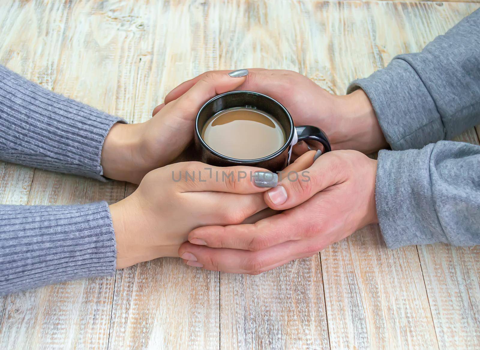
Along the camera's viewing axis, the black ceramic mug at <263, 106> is 0.41 m out.
